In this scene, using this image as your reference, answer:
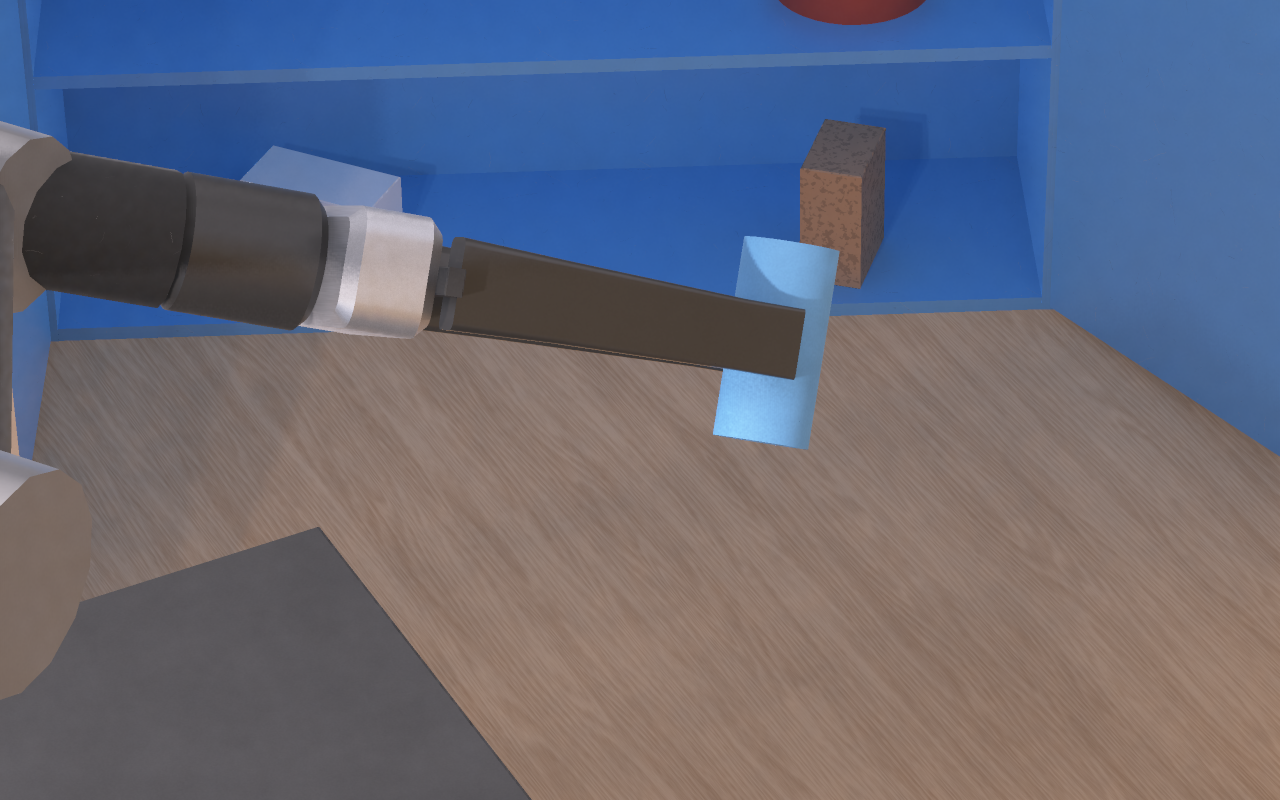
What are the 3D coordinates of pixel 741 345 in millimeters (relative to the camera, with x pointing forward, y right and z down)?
(1598, 32, -17)

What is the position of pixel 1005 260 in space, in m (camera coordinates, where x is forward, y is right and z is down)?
(3.361, 0.240, -0.092)

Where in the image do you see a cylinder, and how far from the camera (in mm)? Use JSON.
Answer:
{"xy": [769, 396], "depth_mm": 1612}

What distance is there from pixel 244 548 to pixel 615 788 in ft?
1.067

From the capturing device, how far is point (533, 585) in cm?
310.0

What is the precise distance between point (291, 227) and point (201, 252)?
1.17 inches

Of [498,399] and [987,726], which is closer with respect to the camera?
[987,726]

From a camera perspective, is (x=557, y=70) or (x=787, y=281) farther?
(x=557, y=70)

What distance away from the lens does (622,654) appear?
304.5 cm

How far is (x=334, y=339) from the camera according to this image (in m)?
3.314

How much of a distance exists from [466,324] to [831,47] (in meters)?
1.685

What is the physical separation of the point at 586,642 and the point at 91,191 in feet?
5.045

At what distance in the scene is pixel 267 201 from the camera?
5.114 feet

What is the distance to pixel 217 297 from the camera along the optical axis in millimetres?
1554

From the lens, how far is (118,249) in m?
1.539

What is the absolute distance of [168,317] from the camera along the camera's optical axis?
10.894 ft

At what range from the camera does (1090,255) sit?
10.731ft

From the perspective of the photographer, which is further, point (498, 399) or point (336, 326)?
point (498, 399)
